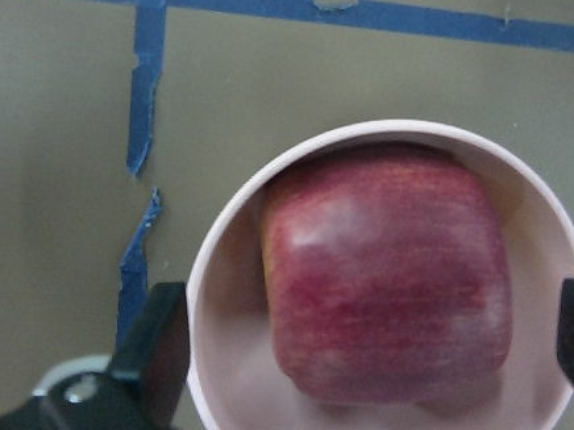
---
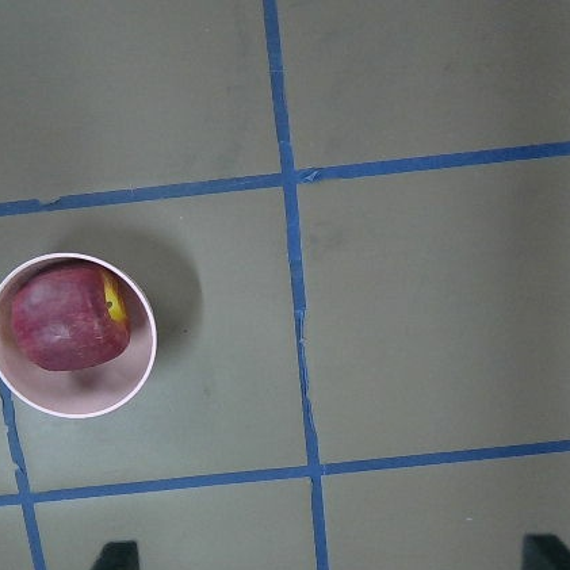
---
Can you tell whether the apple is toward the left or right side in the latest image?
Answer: left
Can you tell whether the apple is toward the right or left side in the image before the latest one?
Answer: right
